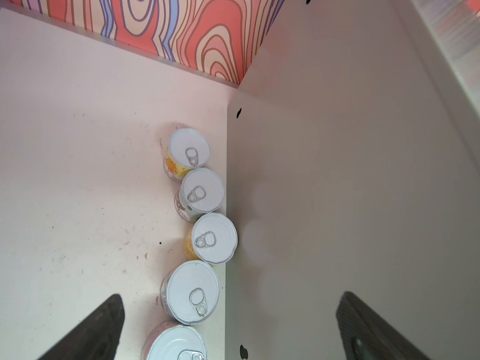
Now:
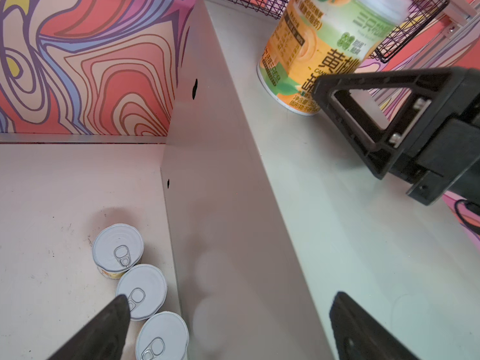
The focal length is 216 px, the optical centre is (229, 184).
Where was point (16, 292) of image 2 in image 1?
[99, 160]
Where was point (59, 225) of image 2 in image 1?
[139, 121]
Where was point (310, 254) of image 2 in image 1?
[462, 75]
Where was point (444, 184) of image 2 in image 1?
out of view
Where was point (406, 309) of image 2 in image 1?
out of view
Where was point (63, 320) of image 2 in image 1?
[130, 196]
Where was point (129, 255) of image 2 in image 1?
[197, 157]
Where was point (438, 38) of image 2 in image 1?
out of view
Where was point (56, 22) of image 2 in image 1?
out of view
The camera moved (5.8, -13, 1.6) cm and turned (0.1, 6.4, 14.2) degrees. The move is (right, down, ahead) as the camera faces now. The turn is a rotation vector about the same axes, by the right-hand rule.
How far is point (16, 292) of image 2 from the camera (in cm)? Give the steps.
In image 1: (99, 160)
Lens distortion: small, but non-square pixels can throw off triangulation
Depth by eye ~ 32.7 cm
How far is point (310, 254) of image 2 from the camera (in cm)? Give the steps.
In image 1: (462, 75)
Lens distortion: small, but non-square pixels can throw off triangulation
Depth by eye ~ 12.7 cm
